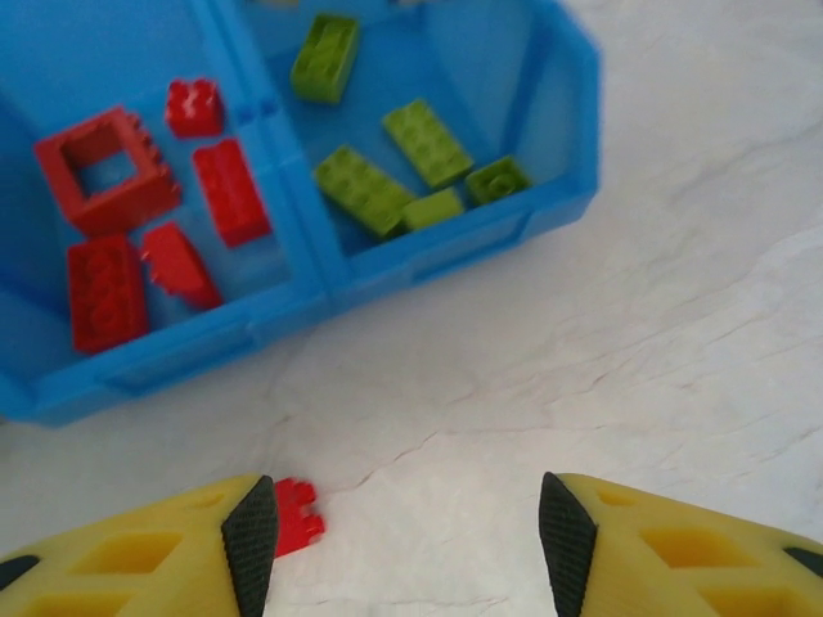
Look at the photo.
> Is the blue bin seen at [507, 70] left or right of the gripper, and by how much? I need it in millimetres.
right 57 millimetres
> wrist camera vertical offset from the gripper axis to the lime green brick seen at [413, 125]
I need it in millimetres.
up 36 millimetres
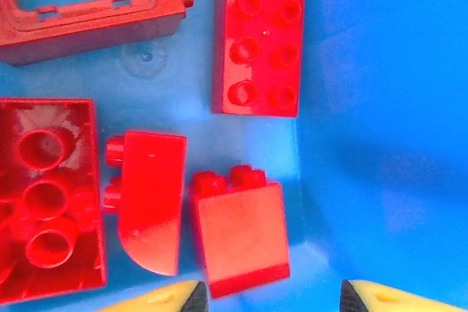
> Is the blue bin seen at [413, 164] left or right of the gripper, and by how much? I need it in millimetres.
right 41 millimetres
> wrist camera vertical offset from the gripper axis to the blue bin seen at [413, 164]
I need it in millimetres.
up 28 millimetres
